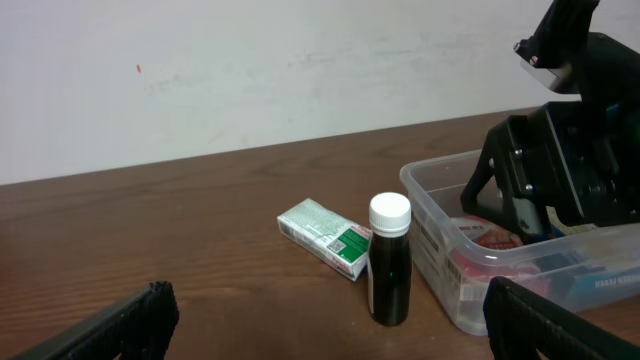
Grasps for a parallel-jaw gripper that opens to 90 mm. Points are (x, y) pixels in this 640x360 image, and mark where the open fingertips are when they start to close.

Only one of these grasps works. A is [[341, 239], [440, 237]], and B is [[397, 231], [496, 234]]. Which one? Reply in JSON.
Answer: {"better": "A", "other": "finger_hits_object"}

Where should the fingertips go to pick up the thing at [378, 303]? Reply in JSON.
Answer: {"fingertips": [[356, 237], [425, 240]]}

